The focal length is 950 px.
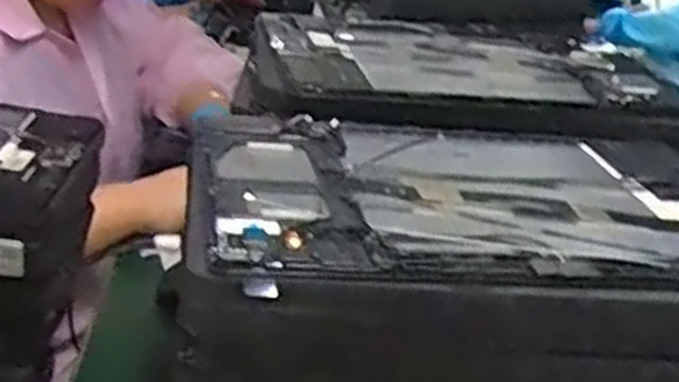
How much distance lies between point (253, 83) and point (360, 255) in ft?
0.732

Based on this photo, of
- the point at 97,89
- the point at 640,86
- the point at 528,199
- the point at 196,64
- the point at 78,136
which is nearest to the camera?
the point at 528,199

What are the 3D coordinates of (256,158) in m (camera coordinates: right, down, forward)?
(-0.037, -0.015, 0.416)

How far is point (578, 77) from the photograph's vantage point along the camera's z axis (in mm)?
566

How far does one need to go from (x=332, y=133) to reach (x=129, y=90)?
705 millimetres

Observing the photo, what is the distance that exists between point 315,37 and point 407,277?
0.891ft

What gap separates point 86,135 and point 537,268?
391mm

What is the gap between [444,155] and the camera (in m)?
0.457

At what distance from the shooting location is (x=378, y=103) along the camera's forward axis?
0.486 meters

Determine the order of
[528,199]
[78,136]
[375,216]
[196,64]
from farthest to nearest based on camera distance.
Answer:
[196,64]
[78,136]
[528,199]
[375,216]

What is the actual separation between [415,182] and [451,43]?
0.224m

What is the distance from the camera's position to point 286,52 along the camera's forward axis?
0.537 meters

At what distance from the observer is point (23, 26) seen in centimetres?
91.9

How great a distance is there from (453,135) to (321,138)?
0.077m

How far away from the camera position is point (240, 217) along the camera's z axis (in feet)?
1.150

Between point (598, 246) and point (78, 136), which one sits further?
point (78, 136)

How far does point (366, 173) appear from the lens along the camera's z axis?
1.366 feet

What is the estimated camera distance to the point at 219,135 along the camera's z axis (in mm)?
431

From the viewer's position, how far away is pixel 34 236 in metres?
0.537

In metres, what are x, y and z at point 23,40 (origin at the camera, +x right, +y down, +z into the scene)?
(-0.313, -0.149, 0.929)

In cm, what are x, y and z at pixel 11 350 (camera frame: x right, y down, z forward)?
(-19.1, 9.3, 55.2)

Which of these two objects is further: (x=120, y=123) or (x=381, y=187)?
(x=120, y=123)
